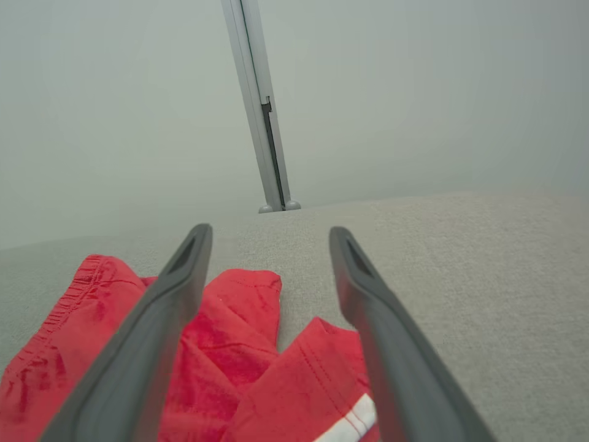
Operator: How far away from the viewer does the spot at pixel 317,240 sit? [mm] A rough figure will do.
Robot: 354
Operator: nearer the camera? the spot at pixel 554,224 or the spot at pixel 146,107
Robot: spot at pixel 554,224
Operator: Need depth of the spot at pixel 309,77 from the camera. [mm] A rough figure will do.
Robot: 615
Operator: please estimate depth for the spot at pixel 402,191
[mm] A rough figure will do.
Robot: 720
